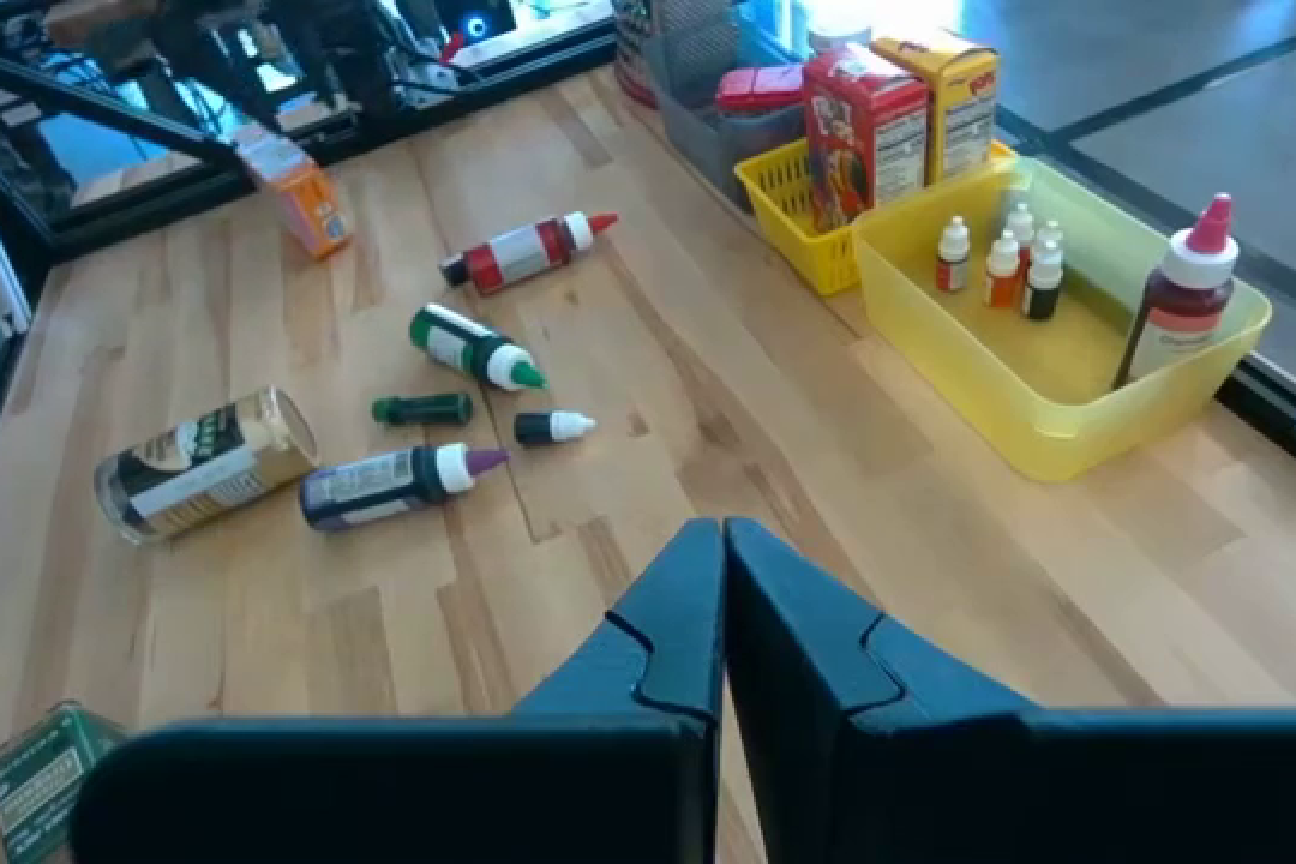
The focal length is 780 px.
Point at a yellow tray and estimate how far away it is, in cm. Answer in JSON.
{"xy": [1009, 397], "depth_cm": 36.7}
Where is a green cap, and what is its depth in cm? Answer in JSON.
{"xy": [450, 406], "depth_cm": 49.1}
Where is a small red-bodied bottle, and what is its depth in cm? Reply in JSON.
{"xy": [1189, 286], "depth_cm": 34.8}
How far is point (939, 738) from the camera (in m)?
0.05
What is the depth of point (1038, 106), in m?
2.19
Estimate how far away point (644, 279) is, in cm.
56.7
